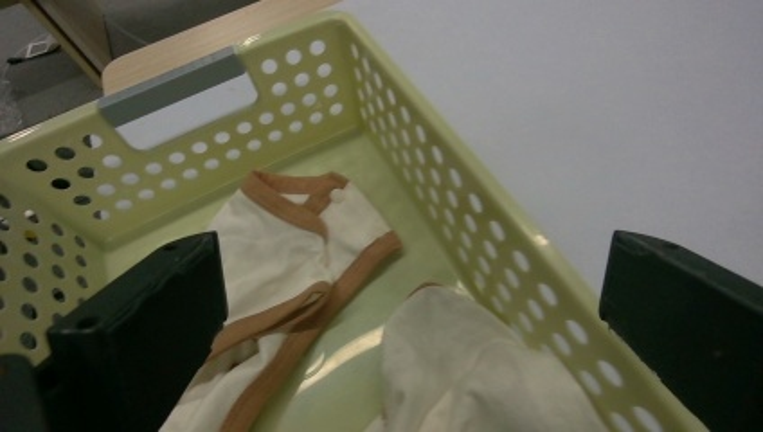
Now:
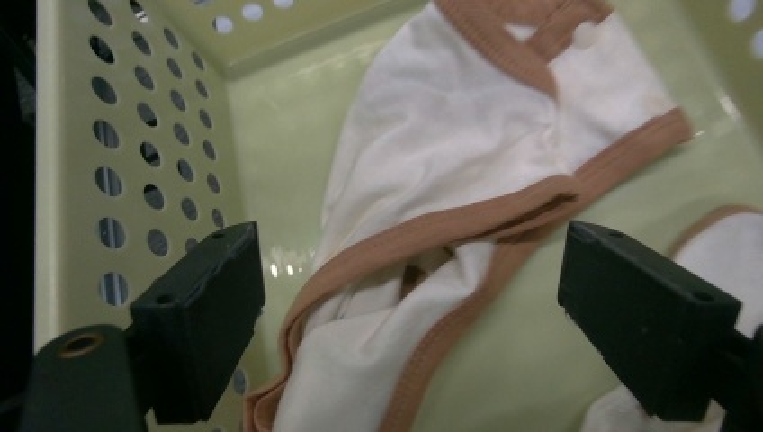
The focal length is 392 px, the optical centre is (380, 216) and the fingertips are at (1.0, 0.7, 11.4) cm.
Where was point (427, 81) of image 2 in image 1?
[242, 235]
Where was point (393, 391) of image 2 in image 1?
out of view
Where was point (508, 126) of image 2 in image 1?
[292, 256]
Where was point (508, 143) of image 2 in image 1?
[293, 267]
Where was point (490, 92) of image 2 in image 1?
[283, 237]
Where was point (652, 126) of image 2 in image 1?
[376, 243]
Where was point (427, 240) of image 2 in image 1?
[233, 340]
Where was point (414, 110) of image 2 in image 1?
[232, 255]
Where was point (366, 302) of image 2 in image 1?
[197, 392]
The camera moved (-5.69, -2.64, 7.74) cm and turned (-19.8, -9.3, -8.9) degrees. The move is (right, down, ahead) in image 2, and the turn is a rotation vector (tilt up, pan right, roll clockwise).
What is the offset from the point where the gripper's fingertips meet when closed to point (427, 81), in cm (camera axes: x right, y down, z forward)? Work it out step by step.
In image 1: (242, 235)
Lens distortion: small
With the camera's turn undone = (242, 235) rotated by (19.8, 9.3, 8.9) degrees = (315, 81)
Disparity in x = 315 - 427 = -112 px
Pixels from centre = 315 - 380 = -65 px
Depth = (focal length · move right - pixels from centre · move ahead) / disparity = (392 · (-5.69) - (-65) · 7.74) / (-112) = (-2230.48 - (-503.1)) / (-112) = -1727.38 / (-112) = 15.4 cm
Right of the camera = (x - centre x) · depth / focal length = (427 - 380) · 15.4 / 392 = 1.8 cm
Down from the camera = (y - centre y) · depth / focal length = (81 - 216) · 15.4 / 392 = -5.3 cm
Offset = (right, down, depth) - fingertips = (1.8, -5.3, 15.4) - (1.0, 0.7, 11.4) = (0.8, -6.0, 4.0) cm
Would closing now pinch that exact spot? no
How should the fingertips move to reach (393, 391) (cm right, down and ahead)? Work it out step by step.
In image 1: out of view, so can't triangulate
Depth ≈ 12.5 cm
Right of the camera = (x - centre x) · depth / focal length = (393 - 380) · 12.5 / 392 = 0.4 cm
Down from the camera = (y - centre y) · depth / focal length = (391 - 216) · 12.5 / 392 = 5.6 cm
Offset = (right, down, depth) - fingertips = (0.4, 5.6, 12.5) - (1.0, 0.7, 11.4) = (-0.6, 4.9, 1.1) cm
Would closing now pinch that exact spot? no
